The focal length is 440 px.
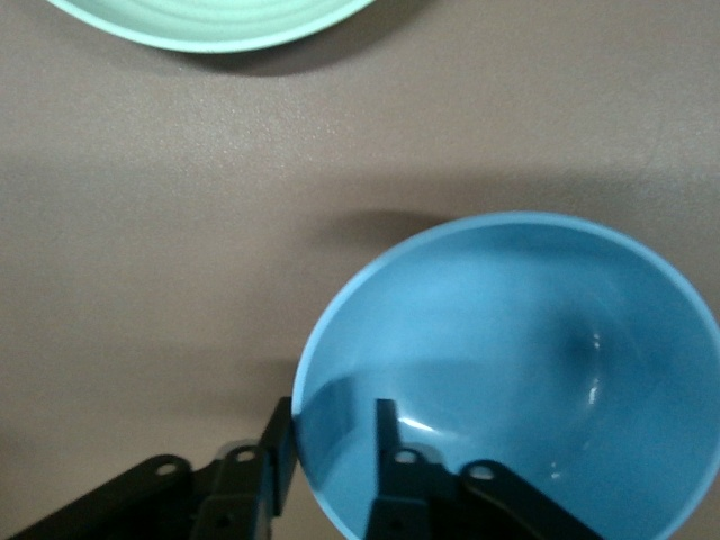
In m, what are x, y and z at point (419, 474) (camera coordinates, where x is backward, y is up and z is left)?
(-0.111, -0.051, -0.014)

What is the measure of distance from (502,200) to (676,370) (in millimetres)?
85

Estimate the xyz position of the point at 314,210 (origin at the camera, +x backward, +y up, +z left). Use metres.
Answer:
(-0.180, 0.026, 0.020)

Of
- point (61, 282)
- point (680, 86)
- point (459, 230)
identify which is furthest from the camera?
point (61, 282)

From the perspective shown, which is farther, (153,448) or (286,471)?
(153,448)

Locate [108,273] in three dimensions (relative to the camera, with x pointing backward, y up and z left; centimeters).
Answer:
(-19.1, 0.0, 11.2)

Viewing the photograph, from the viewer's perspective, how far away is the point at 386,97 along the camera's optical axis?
167mm

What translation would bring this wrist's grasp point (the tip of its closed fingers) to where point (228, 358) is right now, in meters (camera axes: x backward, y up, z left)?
(-0.033, 0.024, 0.051)

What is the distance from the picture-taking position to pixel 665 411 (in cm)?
15.2

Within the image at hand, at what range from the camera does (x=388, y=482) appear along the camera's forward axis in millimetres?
106

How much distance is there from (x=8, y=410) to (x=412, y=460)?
0.208m

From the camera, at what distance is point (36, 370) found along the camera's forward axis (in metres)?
0.204

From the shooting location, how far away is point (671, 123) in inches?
6.50

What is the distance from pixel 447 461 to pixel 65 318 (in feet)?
0.600

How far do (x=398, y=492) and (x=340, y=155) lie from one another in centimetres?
12.3

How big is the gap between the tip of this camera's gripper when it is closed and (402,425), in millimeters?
39

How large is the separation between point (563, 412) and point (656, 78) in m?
0.136

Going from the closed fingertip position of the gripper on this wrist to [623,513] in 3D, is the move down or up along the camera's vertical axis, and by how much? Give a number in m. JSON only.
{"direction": "down", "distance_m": 0.022}

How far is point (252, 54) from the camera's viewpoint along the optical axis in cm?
16.6

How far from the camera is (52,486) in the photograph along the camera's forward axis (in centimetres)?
21.9

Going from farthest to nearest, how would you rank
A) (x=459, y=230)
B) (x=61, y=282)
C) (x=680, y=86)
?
(x=61, y=282), (x=680, y=86), (x=459, y=230)

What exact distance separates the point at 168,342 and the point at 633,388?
0.194 meters

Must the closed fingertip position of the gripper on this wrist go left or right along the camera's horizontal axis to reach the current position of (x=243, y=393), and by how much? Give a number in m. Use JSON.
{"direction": "left", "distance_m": 0.045}

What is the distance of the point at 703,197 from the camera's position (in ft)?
0.560

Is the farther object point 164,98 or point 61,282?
point 61,282

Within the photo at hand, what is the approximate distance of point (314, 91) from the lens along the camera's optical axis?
0.552 ft
